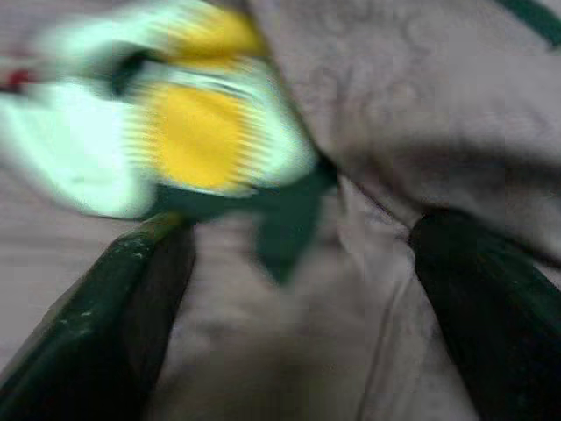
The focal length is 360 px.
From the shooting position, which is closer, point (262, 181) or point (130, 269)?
point (130, 269)

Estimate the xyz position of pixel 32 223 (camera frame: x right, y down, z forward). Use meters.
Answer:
(-0.063, 0.003, 0.090)

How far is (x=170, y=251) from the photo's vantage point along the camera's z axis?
0.278 feet

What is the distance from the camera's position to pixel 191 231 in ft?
0.326

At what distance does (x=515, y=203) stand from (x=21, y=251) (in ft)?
0.387

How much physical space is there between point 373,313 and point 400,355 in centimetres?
1.1

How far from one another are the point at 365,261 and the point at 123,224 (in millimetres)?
64

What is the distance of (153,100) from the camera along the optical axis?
0.101 meters

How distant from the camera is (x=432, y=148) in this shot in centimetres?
8.1

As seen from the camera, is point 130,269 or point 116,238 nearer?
point 130,269

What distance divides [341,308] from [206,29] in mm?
88

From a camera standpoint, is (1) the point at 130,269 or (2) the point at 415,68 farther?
(2) the point at 415,68

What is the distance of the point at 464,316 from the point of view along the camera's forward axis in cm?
7.3

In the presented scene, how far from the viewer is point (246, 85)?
0.101 metres

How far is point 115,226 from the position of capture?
91mm

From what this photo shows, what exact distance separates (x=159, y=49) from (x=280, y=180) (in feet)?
0.174

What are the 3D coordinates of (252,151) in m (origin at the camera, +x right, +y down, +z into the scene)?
(-0.009, -0.016, 0.101)

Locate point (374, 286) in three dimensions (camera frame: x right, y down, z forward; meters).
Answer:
(0.024, 0.020, 0.093)

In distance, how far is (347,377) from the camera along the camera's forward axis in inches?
3.35

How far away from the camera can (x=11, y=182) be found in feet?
0.295

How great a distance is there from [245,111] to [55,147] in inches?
2.02
